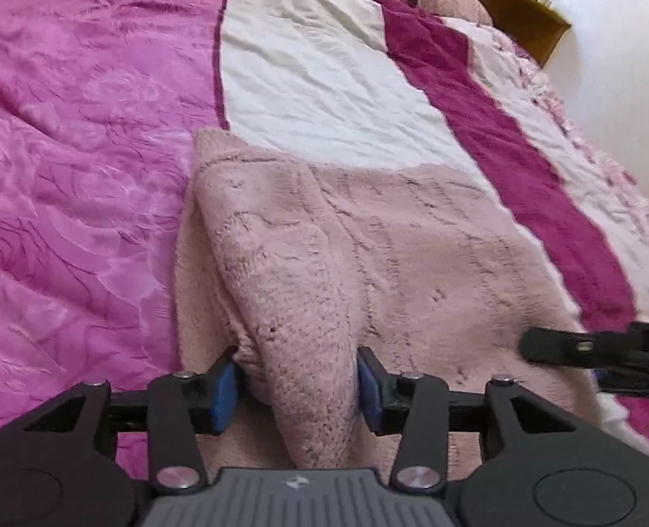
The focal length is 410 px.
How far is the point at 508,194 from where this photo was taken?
0.42 meters

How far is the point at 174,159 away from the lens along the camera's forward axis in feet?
0.87

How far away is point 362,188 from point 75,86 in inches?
10.50

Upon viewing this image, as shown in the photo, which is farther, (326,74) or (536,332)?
(326,74)

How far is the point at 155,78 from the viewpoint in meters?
0.33

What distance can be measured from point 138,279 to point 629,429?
1.256ft

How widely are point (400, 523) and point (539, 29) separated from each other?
2.62m

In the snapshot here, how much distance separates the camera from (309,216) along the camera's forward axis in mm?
191

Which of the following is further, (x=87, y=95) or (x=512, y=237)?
(x=87, y=95)

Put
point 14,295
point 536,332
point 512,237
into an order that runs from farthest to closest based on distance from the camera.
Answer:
point 512,237
point 536,332
point 14,295

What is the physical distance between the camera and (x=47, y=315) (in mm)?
160

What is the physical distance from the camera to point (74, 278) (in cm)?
18.0

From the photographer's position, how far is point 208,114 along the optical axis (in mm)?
322

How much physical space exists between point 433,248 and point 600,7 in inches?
92.55

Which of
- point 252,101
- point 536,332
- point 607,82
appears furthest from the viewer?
point 607,82

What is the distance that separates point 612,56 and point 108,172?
2.27 meters

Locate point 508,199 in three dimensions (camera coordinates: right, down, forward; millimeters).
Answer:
(205, -70, 415)

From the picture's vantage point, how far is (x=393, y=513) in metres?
0.05

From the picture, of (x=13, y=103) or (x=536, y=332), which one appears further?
(x=13, y=103)

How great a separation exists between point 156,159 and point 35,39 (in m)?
0.25

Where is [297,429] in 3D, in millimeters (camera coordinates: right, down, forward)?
(-8, 53, 123)

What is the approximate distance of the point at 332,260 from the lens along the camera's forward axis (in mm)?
173

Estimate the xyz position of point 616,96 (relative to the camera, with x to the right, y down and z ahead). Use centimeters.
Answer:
(146.6, -81.6, 150.5)
